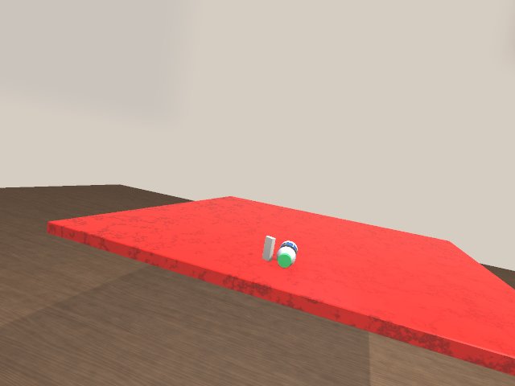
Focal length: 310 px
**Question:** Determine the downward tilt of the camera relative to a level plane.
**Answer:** Roughly 6°

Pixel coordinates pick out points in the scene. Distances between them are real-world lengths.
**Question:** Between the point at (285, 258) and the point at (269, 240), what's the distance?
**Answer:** Roughly 7 cm

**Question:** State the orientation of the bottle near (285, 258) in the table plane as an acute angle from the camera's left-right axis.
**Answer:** Roughly 79°

